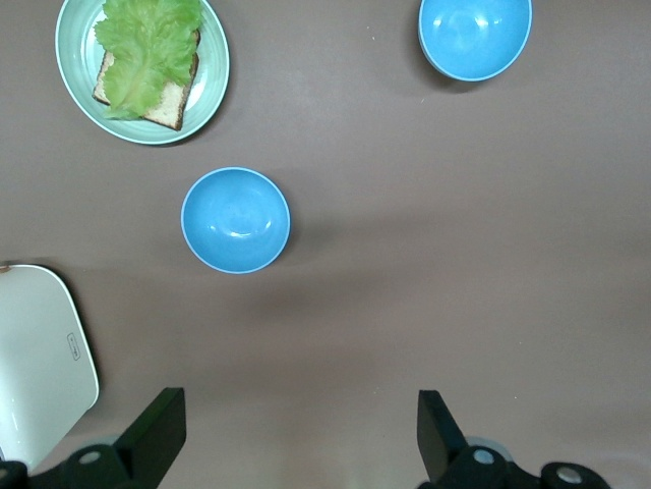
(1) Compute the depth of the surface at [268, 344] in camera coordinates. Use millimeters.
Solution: It's roughly 587 mm from the lens.
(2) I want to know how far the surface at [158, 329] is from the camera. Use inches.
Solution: About 22.4 in.
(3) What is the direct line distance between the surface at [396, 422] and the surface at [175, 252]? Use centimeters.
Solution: Roughly 43.2 cm in a straight line.
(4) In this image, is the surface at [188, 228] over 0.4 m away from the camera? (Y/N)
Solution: Y.
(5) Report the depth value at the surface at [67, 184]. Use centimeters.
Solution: About 51.5 cm.
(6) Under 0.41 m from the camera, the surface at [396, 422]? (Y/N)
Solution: N.
